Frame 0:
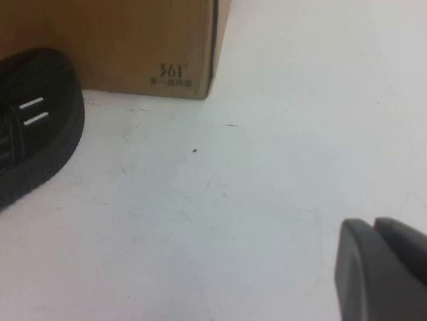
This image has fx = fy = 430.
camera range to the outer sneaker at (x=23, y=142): 30.4 cm
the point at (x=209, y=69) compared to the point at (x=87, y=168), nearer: the point at (x=87, y=168)
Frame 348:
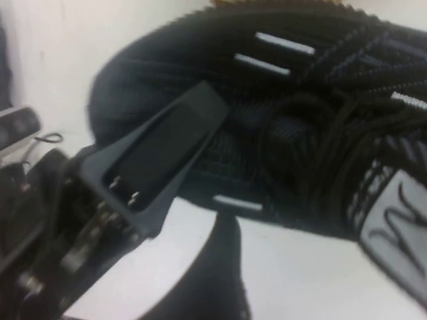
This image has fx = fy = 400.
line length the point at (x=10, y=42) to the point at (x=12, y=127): 59.0 cm
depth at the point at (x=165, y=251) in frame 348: 56.5 cm
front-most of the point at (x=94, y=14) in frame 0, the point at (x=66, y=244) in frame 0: the point at (x=66, y=244) in frame 0
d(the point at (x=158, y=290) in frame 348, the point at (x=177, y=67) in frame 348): 45.5 cm
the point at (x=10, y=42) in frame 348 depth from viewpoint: 74.2 cm
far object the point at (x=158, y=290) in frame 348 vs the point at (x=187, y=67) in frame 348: the point at (x=158, y=290) in frame 348
